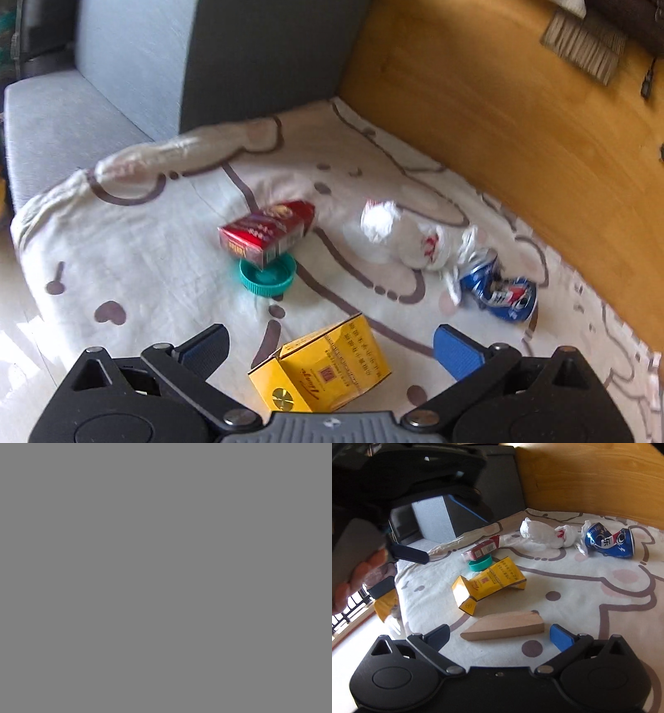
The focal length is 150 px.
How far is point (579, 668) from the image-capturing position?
0.05m

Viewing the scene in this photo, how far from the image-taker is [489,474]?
0.45 m

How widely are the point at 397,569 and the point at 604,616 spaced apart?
0.71 meters

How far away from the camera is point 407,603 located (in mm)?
259

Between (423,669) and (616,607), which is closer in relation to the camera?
(423,669)

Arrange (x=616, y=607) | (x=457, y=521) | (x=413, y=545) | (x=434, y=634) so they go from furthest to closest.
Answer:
(x=413, y=545) → (x=457, y=521) → (x=616, y=607) → (x=434, y=634)

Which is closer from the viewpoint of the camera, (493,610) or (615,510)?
(493,610)

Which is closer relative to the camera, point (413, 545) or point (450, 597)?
point (450, 597)

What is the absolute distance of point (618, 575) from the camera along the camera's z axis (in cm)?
19.0

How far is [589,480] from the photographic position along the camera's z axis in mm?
354

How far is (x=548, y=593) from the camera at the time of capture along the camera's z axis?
0.20m

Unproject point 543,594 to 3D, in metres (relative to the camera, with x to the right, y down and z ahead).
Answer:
(0.056, 0.009, 0.202)

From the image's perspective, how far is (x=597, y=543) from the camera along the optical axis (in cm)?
22.9

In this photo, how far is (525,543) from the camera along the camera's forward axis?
0.36 meters

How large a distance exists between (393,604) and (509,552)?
3.851 feet

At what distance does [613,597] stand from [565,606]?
0.07 meters

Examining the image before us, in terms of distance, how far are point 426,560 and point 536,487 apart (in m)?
0.56

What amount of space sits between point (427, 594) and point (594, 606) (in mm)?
273

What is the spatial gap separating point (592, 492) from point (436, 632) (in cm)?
56.1

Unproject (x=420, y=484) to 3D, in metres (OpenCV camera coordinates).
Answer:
(-0.053, -0.067, 0.074)

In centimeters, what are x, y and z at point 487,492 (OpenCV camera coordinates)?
(-5.2, -33.8, 47.7)

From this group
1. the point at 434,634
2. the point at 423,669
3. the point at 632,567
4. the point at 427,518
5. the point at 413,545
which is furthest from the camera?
the point at 413,545

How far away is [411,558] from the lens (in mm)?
164
